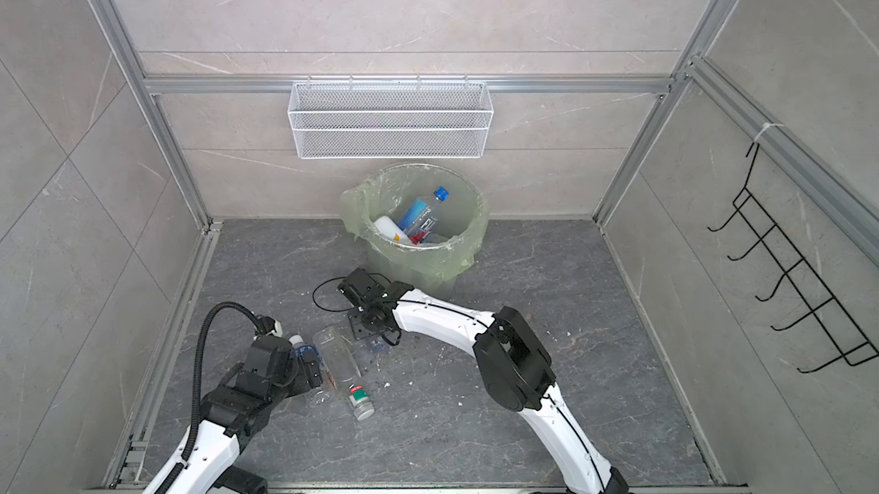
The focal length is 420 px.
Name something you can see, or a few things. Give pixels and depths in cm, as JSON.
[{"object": "white wire mesh shelf", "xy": [326, 125], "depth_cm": 95.2}, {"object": "black wire hook rack", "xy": [856, 348], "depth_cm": 58.8}]
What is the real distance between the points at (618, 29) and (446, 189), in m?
0.475
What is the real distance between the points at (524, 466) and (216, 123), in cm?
102.4
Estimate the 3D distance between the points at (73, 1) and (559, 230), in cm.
122.7
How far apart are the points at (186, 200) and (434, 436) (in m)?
0.895
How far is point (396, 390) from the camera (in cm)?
90.6
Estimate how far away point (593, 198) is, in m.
1.220
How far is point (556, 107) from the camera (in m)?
0.995
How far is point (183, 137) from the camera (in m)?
1.053
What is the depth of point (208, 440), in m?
0.524
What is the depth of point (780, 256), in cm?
72.1
